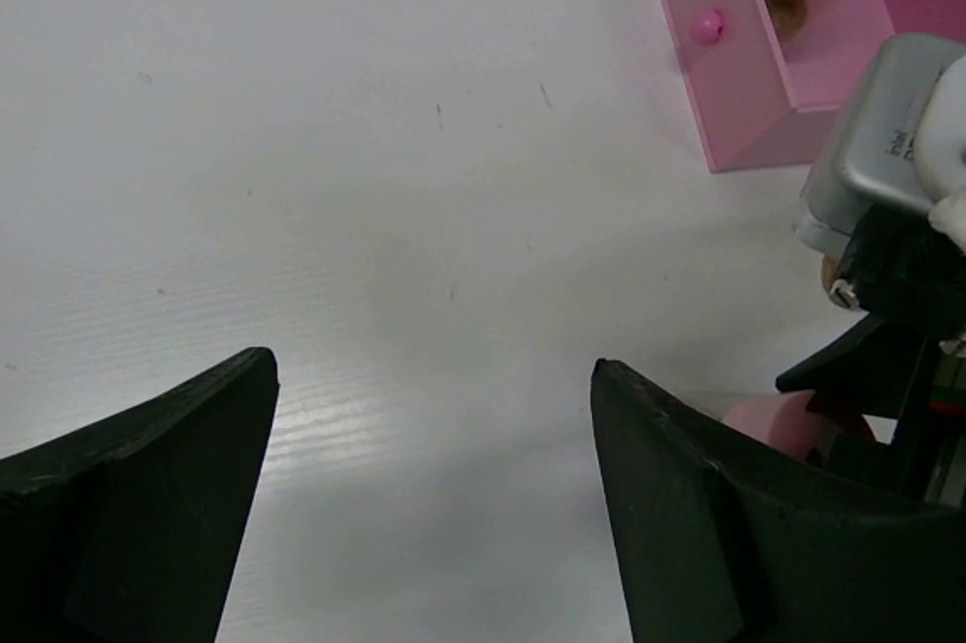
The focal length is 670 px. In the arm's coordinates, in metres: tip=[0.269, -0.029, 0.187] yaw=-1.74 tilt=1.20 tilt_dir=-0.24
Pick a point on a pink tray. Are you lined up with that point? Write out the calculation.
Pink tray: at (753, 90)
Going straight down, the gripper lands at: (378, 438)
Error right in the image ≈ 0.182 m
Error up in the image ≈ 0.177 m
Image right, in the arm's axes = (cos(yaw), sin(yaw)) = (cos(-1.74), sin(-1.74)) = (-0.168, -0.986)
Image up, in the arm's axes = (-sin(yaw), cos(yaw)) = (0.986, -0.168)
Move = error right * image right + error up * image up = 0.182 * (-0.168, -0.986) + 0.177 * (0.986, -0.168) = (0.144, -0.209) m
Goal = tip + move = (0.269, -0.029) + (0.144, -0.209) = (0.413, -0.238) m
Length of the move = sqrt(0.144^2 + (-0.209)^2) = 0.254 m
Lined up (within 0.02 m)? 0.254 >= 0.02, so no
